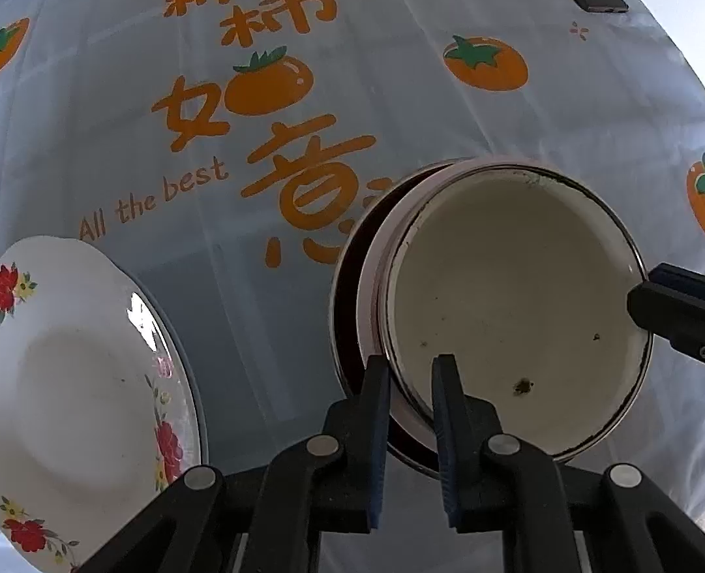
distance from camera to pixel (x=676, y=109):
9.5 in
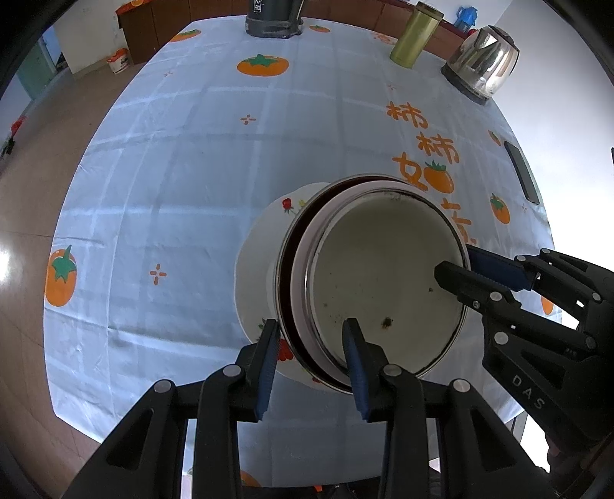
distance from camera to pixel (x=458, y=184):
11.6 in
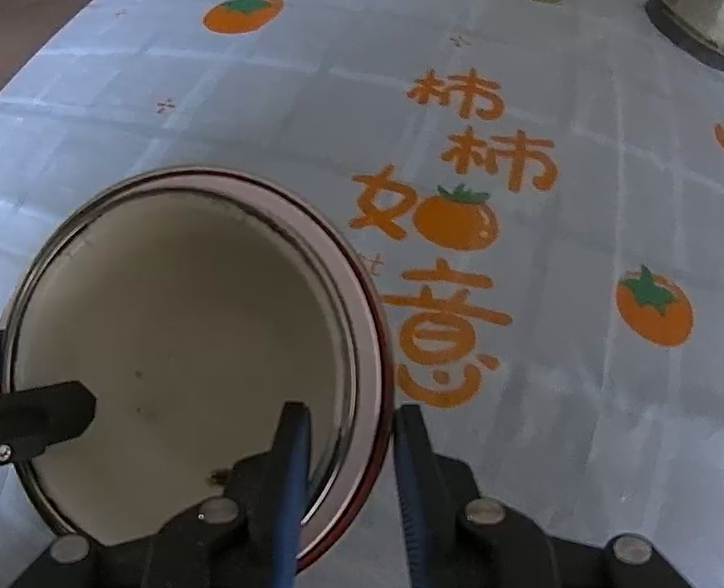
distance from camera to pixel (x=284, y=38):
17.0 in
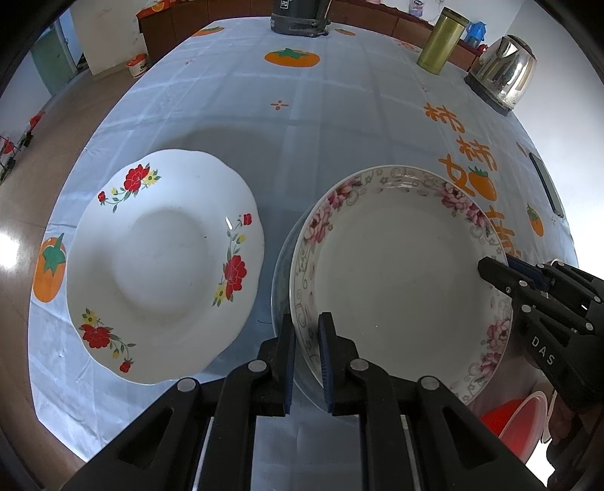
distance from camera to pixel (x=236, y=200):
6.1 in
